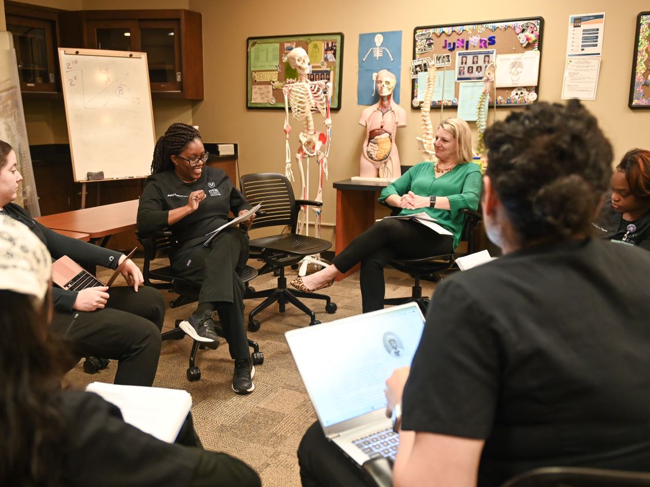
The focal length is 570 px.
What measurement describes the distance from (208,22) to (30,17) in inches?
60.6

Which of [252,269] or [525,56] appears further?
[525,56]

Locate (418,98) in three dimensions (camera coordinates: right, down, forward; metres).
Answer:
(0.73, -1.15, 4.50)

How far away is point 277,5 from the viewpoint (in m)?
4.93

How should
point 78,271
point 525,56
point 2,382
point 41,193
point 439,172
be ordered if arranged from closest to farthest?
point 2,382
point 78,271
point 439,172
point 525,56
point 41,193

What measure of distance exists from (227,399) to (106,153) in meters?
2.89

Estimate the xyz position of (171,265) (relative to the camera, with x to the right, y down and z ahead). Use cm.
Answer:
(-79, 11, 288)

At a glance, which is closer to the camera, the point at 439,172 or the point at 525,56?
the point at 439,172

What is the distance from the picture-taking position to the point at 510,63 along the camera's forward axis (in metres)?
4.23

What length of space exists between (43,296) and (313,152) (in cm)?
352

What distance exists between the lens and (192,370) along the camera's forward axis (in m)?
2.65

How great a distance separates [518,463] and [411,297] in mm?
2685

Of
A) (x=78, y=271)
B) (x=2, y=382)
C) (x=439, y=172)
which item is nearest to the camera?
(x=2, y=382)

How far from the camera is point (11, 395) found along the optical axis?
71 cm

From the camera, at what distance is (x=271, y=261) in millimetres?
3315

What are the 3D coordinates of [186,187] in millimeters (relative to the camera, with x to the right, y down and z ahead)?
(-721, -291, 2923)

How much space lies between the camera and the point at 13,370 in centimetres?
72

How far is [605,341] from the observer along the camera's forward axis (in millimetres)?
819

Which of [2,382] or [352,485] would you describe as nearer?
[2,382]

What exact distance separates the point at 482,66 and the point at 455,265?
5.77 feet

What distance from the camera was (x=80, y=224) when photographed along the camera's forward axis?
9.48 feet

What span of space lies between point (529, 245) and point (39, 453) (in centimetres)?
75

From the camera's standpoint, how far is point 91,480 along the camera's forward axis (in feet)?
2.49
